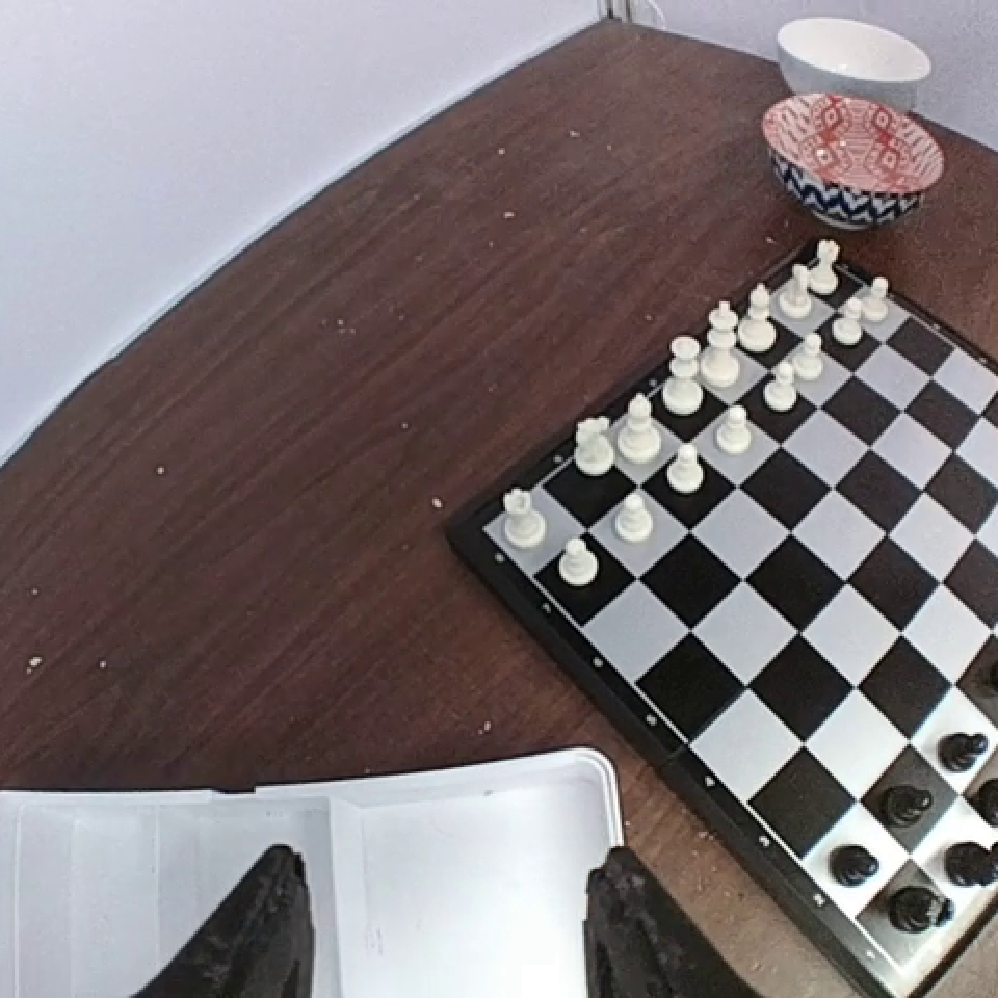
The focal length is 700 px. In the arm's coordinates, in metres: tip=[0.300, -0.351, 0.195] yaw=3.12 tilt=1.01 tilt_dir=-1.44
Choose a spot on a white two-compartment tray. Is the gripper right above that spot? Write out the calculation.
White two-compartment tray: at (448, 874)
Where the gripper would land: (553, 899)
Offset right in the picture ≈ -0.041 m
Offset up in the picture ≈ 0.012 m
Picture right, in the arm's axes = (cos(yaw), sin(yaw)) = (cos(3.12), sin(3.12)) = (-1.000, 0.022)
Picture up, in the arm's axes = (-sin(yaw), cos(yaw)) = (-0.022, -1.000)
Move = offset right × picture right + offset up × picture up = -0.041 × (-1.000, 0.022) + 0.012 × (-0.022, -1.000) = (0.041, -0.013) m
Target = tip + move = (0.300, -0.351) + (0.041, -0.013) = (0.341, -0.364) m
Distance to move = √(0.041² + (-0.013)²) = 0.043 m
Lined up (within 0.02 m)? 0.043 ≥ 0.02, so no
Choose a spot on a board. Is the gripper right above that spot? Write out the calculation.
Board: at (807, 622)
Where the gripper would land: (553, 899)
Offset right in the picture ≈ 0.110 m
Offset up in the picture ≈ 0.096 m
Picture right, in the arm's axes = (cos(yaw), sin(yaw)) = (cos(3.12), sin(3.12)) = (-1.000, 0.022)
Picture up, in the arm's axes = (-sin(yaw), cos(yaw)) = (-0.022, -1.000)
Move = offset right × picture right + offset up × picture up = 0.110 × (-1.000, 0.022) + 0.096 × (-0.022, -1.000) = (-0.112, -0.094) m
Target = tip + move = (0.300, -0.351) + (-0.112, -0.094) = (0.188, -0.445) m
Distance to move = √((-0.112)² + (-0.094)²) = 0.146 m
Lined up (within 0.02 m)? 0.146 ≥ 0.02, so no
